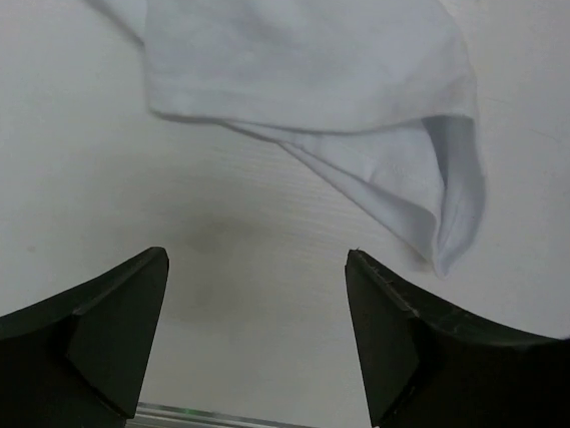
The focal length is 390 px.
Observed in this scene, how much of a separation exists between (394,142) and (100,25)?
21.3cm

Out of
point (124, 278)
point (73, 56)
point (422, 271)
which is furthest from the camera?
point (422, 271)

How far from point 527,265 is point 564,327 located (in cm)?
7.4

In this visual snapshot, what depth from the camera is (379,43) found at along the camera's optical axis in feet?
0.864

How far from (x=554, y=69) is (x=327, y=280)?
220 mm

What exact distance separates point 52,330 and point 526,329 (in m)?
0.377

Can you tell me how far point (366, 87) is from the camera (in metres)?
0.272

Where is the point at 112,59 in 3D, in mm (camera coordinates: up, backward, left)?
(102, -254, 114)

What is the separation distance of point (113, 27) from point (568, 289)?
402mm

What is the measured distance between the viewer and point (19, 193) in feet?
0.906

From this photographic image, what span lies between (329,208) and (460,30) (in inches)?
5.86

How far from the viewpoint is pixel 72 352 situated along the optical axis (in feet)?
0.261

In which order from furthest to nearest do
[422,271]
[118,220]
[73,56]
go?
[422,271] → [118,220] → [73,56]

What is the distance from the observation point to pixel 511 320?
13.38 inches

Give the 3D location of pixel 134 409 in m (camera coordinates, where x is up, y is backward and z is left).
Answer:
(-0.060, -0.118, 0.046)

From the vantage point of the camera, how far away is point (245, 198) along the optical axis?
0.951 feet

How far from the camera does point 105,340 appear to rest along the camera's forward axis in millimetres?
96

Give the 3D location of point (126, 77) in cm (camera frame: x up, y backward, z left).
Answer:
(9.1, -25.8, 10.6)

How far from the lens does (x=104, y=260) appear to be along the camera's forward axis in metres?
0.296

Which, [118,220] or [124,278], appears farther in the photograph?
[118,220]

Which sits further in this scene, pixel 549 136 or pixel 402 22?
pixel 549 136

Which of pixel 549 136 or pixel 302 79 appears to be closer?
pixel 302 79

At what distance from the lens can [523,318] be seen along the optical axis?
1.115ft
